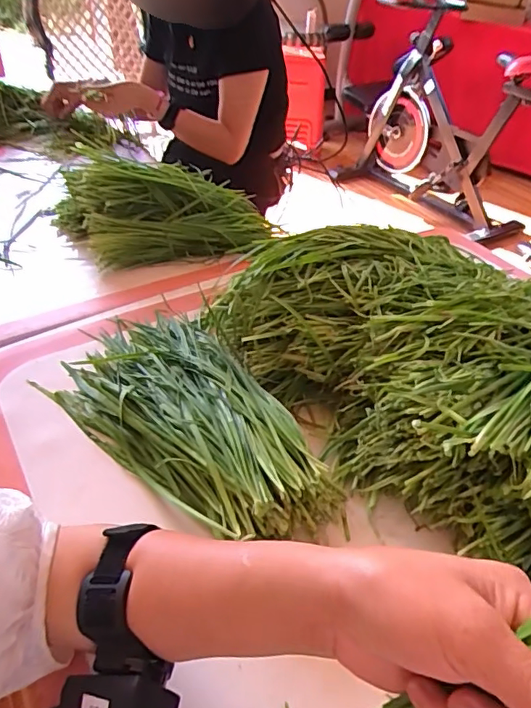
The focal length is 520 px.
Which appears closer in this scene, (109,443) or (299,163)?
(109,443)

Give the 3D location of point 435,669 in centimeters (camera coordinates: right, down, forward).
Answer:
(6.5, 12.1, 19.7)

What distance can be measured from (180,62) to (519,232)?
6.160ft

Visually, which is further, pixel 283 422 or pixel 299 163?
pixel 299 163

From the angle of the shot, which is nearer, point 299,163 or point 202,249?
point 202,249

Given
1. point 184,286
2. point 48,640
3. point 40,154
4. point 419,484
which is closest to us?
point 48,640

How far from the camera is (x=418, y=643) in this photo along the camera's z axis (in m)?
0.197

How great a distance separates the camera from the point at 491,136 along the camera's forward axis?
7.215 ft

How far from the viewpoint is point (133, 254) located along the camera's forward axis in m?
0.727

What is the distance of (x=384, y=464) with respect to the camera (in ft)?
1.504

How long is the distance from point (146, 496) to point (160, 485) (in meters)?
0.017

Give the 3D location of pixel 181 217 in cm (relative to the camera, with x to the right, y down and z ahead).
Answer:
(-12.6, -20.5, 77.9)

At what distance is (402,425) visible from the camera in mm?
441

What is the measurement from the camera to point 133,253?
0.728 meters

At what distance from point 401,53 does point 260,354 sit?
255.7 centimetres

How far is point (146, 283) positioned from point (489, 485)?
1.627 feet

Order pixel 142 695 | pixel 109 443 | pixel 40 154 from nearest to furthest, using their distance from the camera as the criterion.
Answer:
pixel 142 695 → pixel 109 443 → pixel 40 154

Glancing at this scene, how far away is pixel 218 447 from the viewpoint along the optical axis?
17.42 inches

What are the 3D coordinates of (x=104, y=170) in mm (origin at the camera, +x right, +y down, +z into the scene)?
(-227, -258, 727)

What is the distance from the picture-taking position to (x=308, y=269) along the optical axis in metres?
0.549

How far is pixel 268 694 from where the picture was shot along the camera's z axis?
13.46 inches

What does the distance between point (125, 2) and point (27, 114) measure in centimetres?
107.3

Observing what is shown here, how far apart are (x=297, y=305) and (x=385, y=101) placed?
240.3 centimetres
